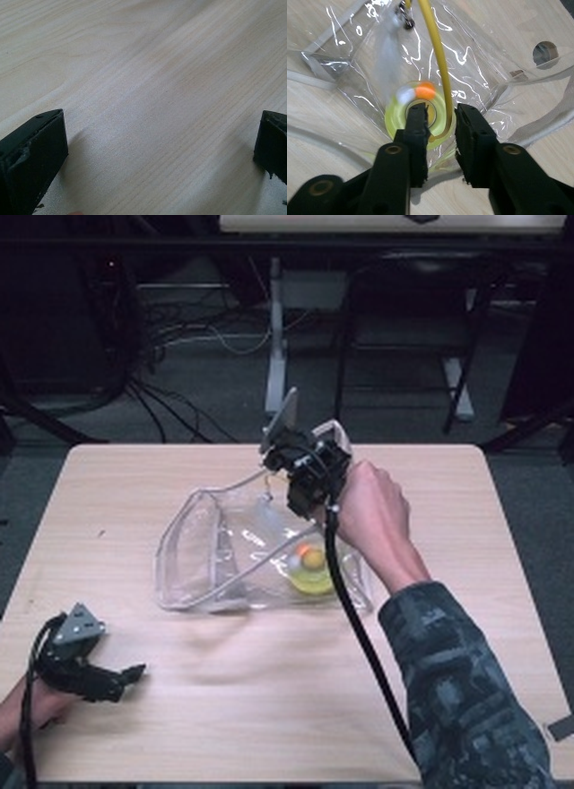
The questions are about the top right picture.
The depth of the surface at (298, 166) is 255 mm.
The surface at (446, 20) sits 290 mm from the camera.
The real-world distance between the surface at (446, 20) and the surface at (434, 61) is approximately 65 mm.
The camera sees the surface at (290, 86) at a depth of 253 mm.
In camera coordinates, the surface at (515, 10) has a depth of 315 mm.
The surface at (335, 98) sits 263 mm from the camera.
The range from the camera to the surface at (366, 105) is 271 mm.
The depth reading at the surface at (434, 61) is 287 mm.
